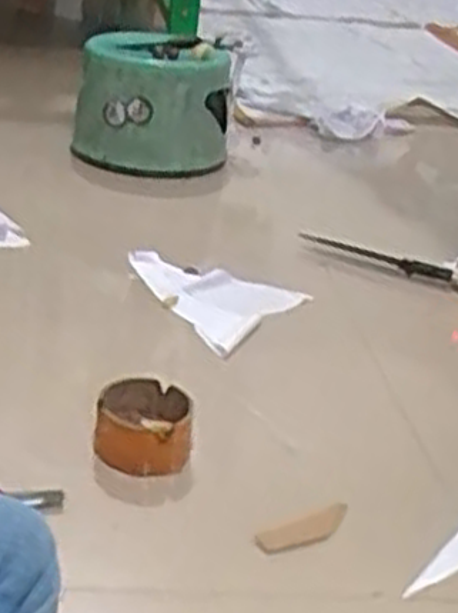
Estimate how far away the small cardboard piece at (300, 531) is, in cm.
79.4
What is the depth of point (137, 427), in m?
0.85
